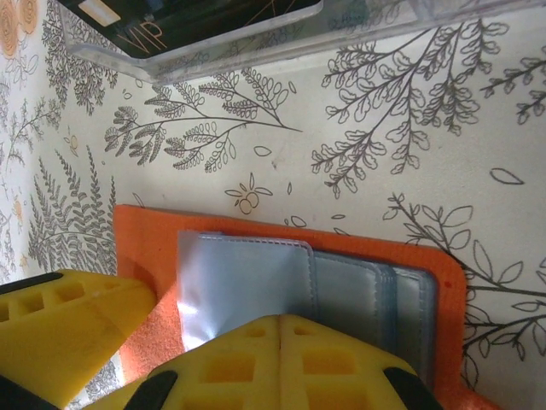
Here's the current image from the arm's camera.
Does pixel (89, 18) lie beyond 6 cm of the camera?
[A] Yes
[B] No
A
